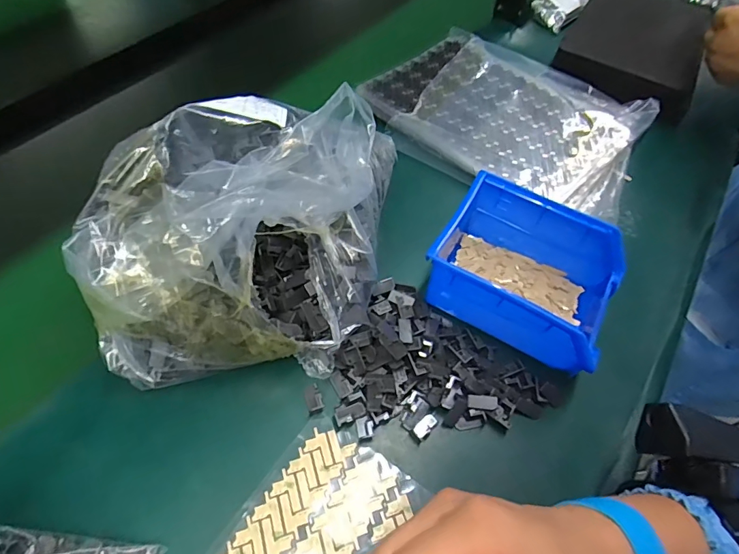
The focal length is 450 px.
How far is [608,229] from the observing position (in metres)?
0.343

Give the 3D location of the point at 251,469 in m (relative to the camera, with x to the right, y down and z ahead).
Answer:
(-0.077, 0.126, 0.292)

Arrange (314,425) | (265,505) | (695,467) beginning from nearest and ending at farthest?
1. (695,467)
2. (265,505)
3. (314,425)

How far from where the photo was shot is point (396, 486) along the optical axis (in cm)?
29.5

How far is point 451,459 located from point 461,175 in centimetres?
26.8

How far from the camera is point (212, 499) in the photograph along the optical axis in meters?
0.283

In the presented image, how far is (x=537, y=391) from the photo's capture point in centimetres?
33.2

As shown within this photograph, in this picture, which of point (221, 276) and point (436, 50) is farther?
point (436, 50)

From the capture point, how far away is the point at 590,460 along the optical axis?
320 millimetres

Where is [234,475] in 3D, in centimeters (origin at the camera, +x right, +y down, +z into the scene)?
(-8.8, 12.9, 29.0)

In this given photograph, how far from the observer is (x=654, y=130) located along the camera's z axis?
0.517 meters

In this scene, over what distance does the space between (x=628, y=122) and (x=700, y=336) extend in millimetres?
294

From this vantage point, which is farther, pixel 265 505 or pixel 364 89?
pixel 364 89

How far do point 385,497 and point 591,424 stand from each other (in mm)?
163

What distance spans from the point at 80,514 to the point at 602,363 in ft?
1.225

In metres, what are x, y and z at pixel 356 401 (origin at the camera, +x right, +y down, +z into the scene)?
(-0.009, 0.089, 0.319)

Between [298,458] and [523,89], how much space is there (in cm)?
47.3

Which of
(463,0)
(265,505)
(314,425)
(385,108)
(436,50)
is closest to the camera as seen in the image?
(265,505)

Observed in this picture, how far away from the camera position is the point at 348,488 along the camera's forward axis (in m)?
0.292

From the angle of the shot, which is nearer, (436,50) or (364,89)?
(364,89)

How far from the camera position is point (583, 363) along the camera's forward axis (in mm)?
310

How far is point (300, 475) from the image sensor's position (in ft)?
0.964

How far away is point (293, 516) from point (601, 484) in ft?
0.697
